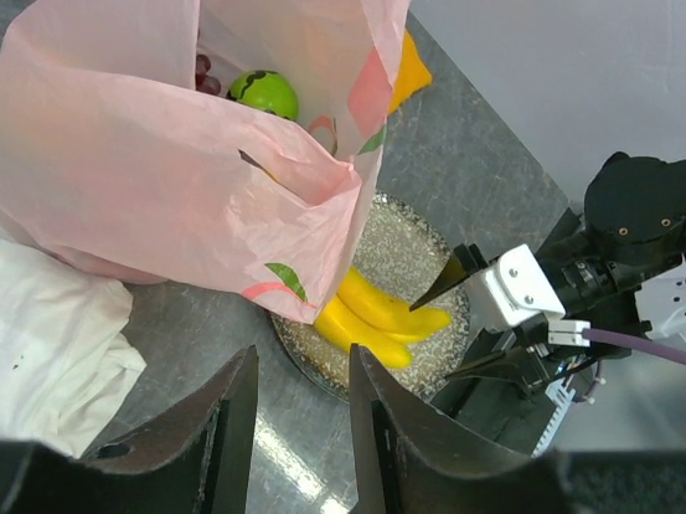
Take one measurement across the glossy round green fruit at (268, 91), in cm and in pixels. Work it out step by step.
Physical size ≈ 6.8 cm
Edge pixels: (236, 81), (296, 101)
Size in the image = √((296 - 236)² + (101 - 81)²) = 63 px
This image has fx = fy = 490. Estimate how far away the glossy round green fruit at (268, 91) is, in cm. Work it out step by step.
Depth = focal length · physical size / size in the image = 490 · 6.8 / 63 = 52.9 cm
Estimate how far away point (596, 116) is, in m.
0.747
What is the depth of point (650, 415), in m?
0.733
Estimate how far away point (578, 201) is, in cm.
83.5
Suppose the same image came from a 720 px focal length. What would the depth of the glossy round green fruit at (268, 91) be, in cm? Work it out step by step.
Depth = focal length · physical size / size in the image = 720 · 6.8 / 63 = 77.7 cm
